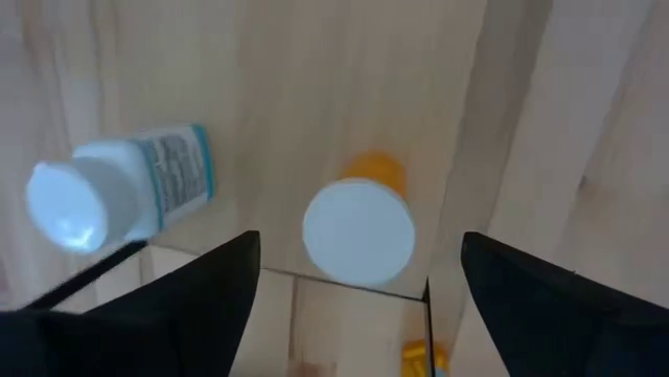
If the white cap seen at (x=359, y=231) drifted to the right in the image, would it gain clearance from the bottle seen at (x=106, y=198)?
Yes.
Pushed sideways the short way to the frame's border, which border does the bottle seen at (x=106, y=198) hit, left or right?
Left.
